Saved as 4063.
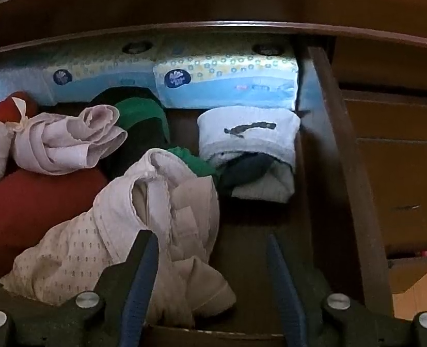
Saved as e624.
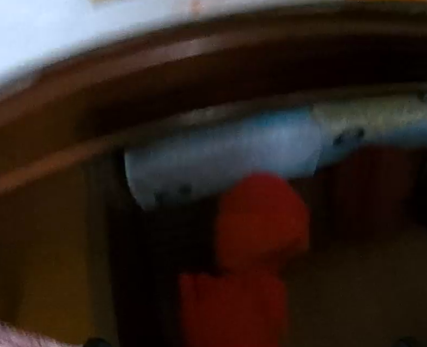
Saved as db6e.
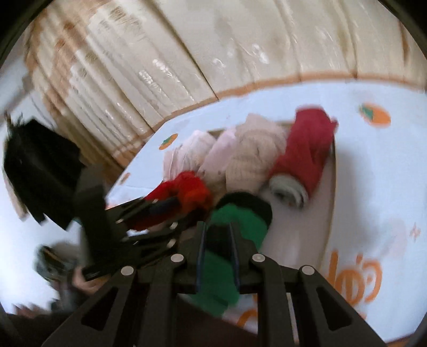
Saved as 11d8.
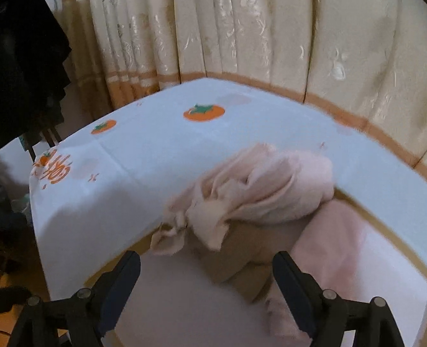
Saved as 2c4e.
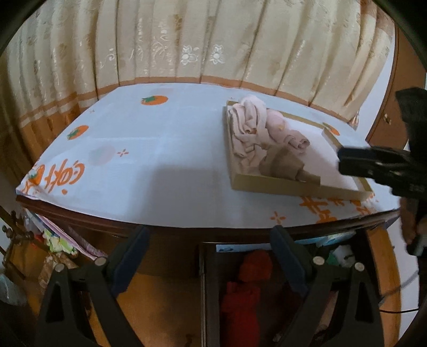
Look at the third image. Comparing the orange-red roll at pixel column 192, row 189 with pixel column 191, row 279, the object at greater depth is the orange-red roll at pixel column 192, row 189.
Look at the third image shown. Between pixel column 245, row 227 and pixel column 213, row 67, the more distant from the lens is pixel column 213, row 67.
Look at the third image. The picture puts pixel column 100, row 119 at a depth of 860 millimetres.
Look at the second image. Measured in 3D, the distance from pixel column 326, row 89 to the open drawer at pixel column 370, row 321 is 148 millimetres.
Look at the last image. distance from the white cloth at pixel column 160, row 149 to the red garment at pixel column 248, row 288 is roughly 266 millimetres
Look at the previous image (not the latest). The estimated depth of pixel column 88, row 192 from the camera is 238 millimetres.
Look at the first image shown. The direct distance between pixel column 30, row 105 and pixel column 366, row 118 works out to 328 millimetres.
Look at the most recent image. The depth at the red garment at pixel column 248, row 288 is 219 millimetres.
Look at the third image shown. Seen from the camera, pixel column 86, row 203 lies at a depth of 100 millimetres.
